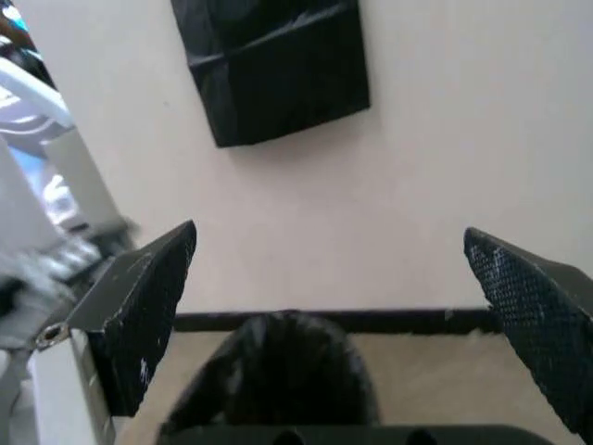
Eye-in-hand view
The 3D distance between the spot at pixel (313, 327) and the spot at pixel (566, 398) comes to thirty-three centimetres.
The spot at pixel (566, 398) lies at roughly eight centimetres from the camera.
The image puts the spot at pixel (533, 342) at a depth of nine centimetres.
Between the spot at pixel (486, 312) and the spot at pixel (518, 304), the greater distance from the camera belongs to the spot at pixel (486, 312).
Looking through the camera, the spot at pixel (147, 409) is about seventy-seven centimetres away.
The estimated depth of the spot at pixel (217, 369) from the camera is forty-two centimetres.
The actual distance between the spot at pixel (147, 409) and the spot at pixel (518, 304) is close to eighty-nine centimetres.
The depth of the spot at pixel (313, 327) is thirty-nine centimetres.
